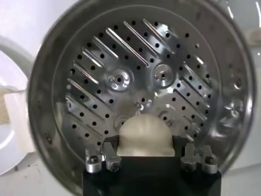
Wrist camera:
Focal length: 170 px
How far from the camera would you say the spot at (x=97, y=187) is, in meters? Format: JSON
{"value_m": 0.129}
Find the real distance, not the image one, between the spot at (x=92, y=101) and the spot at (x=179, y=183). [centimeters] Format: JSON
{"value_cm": 17.6}
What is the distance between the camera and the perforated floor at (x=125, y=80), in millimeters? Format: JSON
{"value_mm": 269}
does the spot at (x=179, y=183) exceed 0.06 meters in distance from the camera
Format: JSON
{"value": true}
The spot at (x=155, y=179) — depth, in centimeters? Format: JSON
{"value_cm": 13.6}
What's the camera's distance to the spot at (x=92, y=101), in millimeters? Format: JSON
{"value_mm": 268}
